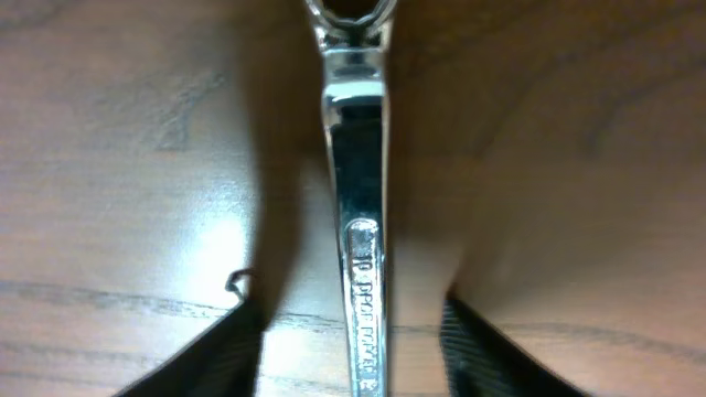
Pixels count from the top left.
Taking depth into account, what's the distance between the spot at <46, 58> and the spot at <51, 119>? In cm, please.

1.2 cm

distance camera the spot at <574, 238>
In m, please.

0.084 m

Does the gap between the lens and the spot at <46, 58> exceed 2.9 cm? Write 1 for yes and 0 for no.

1

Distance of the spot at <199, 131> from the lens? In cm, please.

7.4 cm

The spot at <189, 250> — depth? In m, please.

0.087 m

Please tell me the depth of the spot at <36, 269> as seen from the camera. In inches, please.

3.6 in

